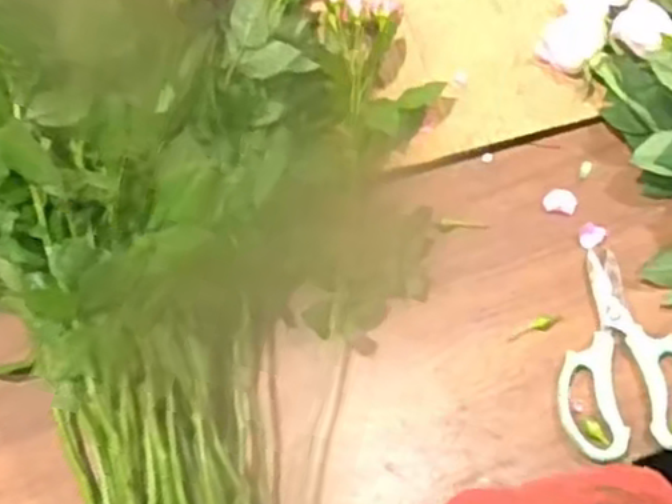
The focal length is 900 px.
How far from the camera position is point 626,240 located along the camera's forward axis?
0.681 metres

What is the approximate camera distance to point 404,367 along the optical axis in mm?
657

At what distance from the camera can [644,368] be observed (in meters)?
0.630

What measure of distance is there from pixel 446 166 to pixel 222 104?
6.98 inches

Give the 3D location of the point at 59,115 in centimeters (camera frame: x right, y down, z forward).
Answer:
(-17.3, -8.8, 61.6)

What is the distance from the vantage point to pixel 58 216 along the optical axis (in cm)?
61.4

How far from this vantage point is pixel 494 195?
707 mm

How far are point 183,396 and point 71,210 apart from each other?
13.9cm

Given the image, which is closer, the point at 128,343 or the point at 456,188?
the point at 128,343

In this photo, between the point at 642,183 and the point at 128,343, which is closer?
the point at 128,343

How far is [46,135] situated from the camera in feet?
2.010

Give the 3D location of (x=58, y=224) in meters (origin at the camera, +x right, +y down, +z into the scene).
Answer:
(-0.173, -0.017, 0.612)

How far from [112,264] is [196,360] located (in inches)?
3.33

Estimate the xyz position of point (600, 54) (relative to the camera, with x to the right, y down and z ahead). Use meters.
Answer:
(0.218, -0.163, 0.719)

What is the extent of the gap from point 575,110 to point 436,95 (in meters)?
0.118

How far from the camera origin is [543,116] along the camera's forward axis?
72.9 cm

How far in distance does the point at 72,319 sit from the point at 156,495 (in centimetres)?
12.3

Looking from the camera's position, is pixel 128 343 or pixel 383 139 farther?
pixel 383 139

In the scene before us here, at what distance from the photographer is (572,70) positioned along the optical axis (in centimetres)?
73.5

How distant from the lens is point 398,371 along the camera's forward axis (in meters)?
0.656

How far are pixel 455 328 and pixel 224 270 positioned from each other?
0.170 meters
